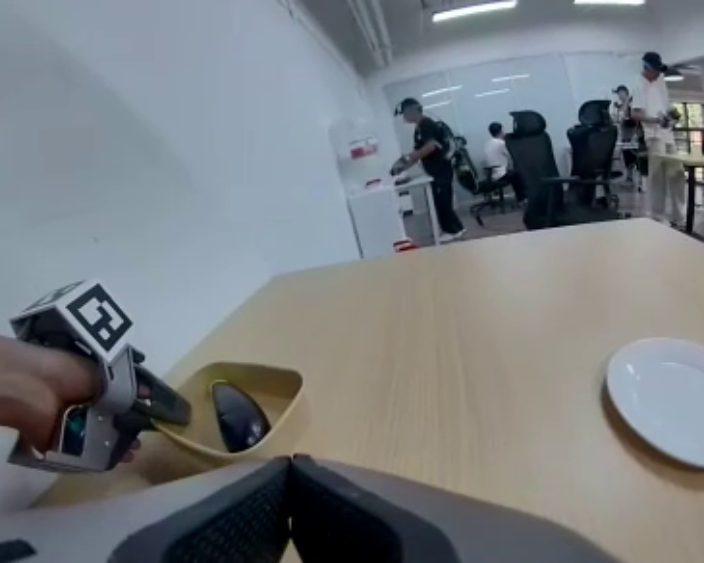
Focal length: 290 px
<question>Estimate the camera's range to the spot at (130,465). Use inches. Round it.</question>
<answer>9</answer>
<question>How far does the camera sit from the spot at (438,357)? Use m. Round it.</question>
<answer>0.32</answer>
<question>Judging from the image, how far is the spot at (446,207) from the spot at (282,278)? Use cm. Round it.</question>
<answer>275</answer>
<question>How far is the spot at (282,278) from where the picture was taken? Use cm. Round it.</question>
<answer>79</answer>
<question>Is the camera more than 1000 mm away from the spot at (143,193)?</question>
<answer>no</answer>
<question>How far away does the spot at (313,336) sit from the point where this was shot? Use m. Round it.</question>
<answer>0.44</answer>
